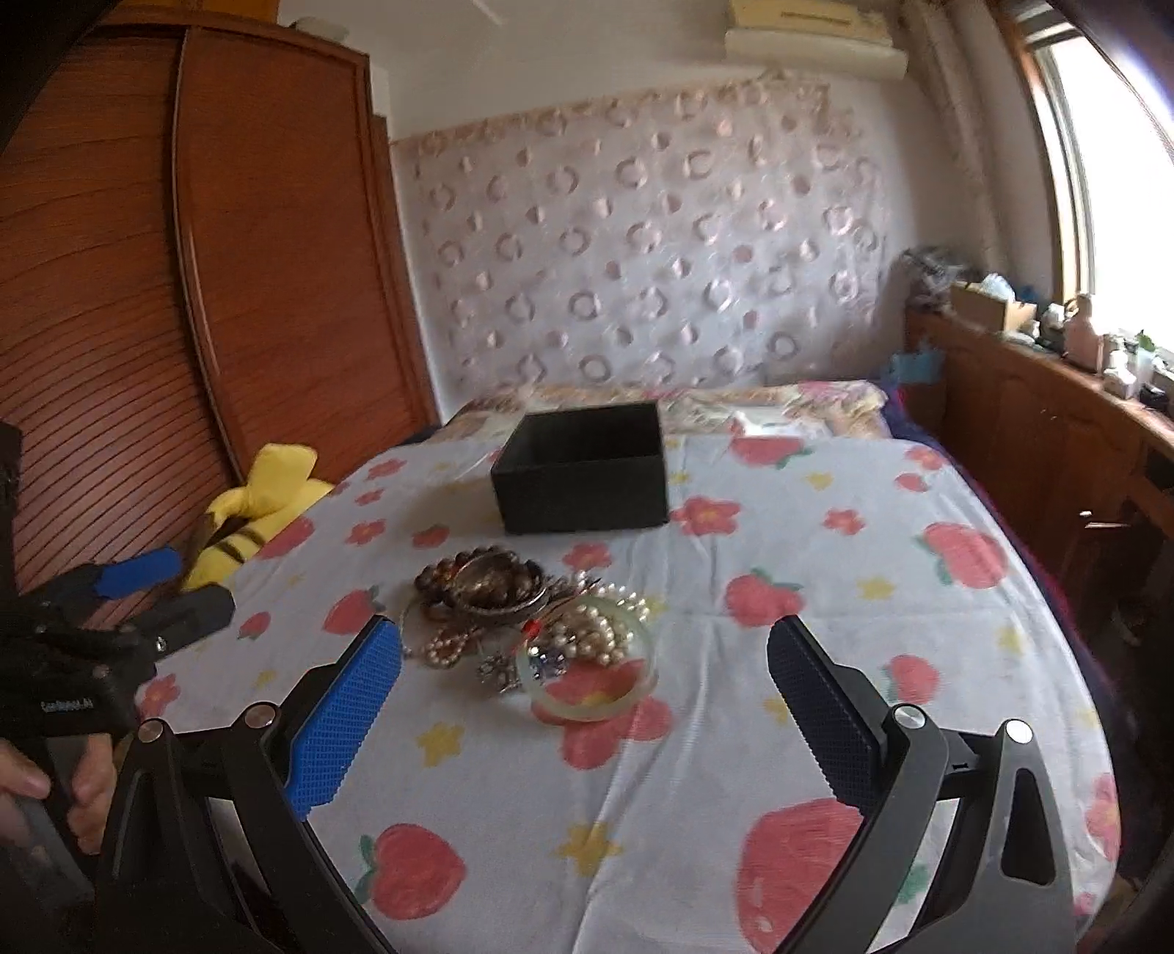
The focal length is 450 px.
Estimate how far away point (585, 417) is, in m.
0.422
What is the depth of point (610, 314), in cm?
203.3
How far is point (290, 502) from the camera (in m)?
0.679
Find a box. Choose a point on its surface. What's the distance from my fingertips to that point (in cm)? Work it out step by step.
Where the fingertips would meet: at (588, 619), depth ≈ 12.9 cm
Box: at (584, 467), depth ≈ 31.3 cm
Ahead = object depth - fingertip depth = 31.3 - 12.9 = 18.4 cm
Right of the fingertips ≈ -0.1 cm
Down from the fingertips ≈ -5.6 cm
Distance = √(ahead² + right² + down²) = √(18.4² + (-0.1)² + (-5.6)²) = 19.2 cm
